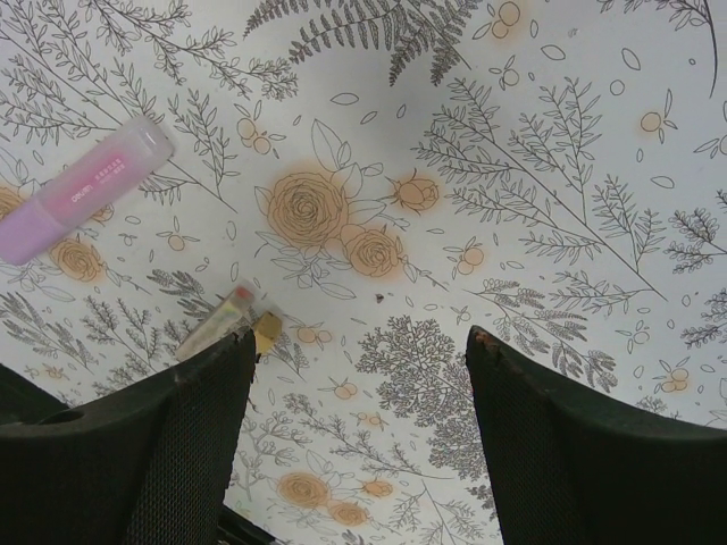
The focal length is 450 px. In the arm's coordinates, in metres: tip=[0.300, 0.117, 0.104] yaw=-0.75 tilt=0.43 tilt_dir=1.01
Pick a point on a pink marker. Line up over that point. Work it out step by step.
Pink marker: pixel (117, 165)
Where the gripper would land: (378, 237)
Error right in the picture: about -0.123 m
Error up in the picture: about 0.040 m
Picture right, in the arm's axes = (cos(yaw), sin(yaw)) = (cos(-0.75), sin(-0.75)) = (0.732, -0.682)
Picture up, in the arm's axes = (-sin(yaw), cos(yaw)) = (0.682, 0.732)
Move = error right * picture right + error up * picture up = -0.123 * (0.732, -0.682) + 0.040 * (0.682, 0.732) = (-0.063, 0.113) m
New position = tip + move = (0.300, 0.117) + (-0.063, 0.113) = (0.237, 0.230) m
Distance to move = sqrt((-0.063)^2 + 0.113^2) = 0.129 m
Already lined up (within 0.02 m)? 0.129 >= 0.02, so no
